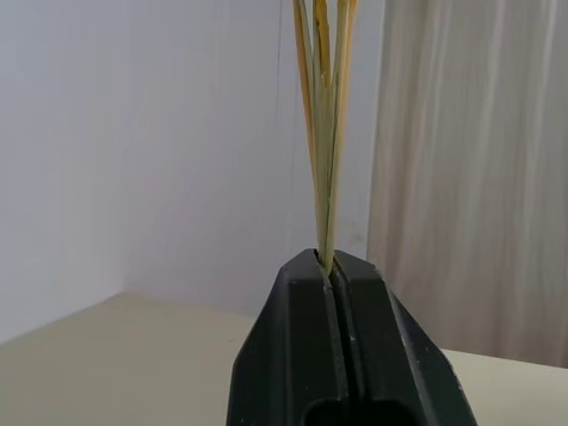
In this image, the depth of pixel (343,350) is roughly 6.6 cm.
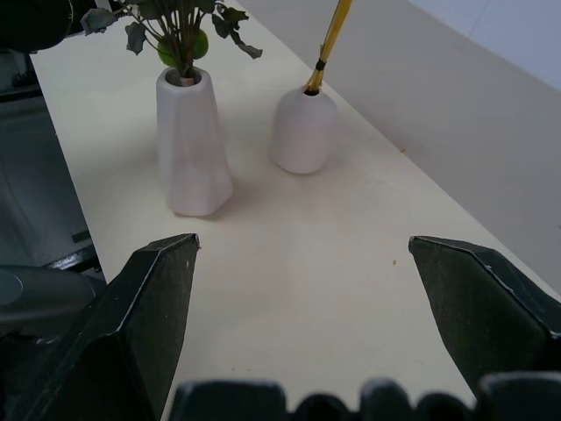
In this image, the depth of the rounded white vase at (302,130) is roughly 34.3 cm.
